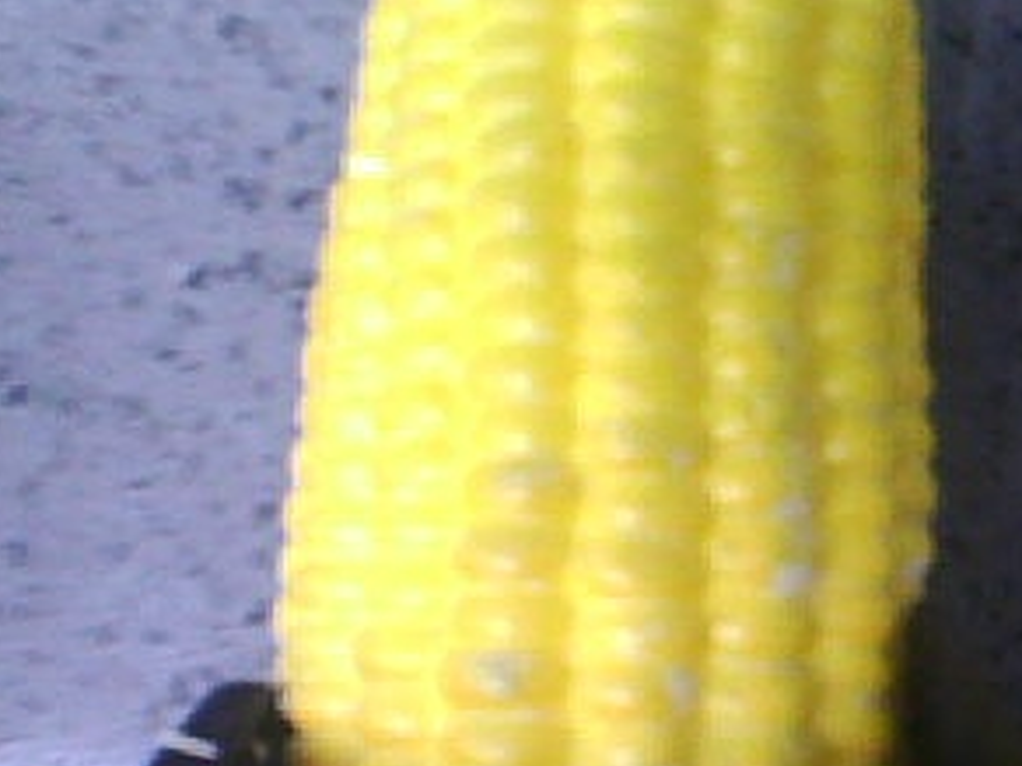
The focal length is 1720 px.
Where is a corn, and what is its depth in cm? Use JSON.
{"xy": [607, 522], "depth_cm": 10.2}
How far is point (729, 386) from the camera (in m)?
0.10
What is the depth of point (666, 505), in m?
0.10
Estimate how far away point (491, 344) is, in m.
0.11
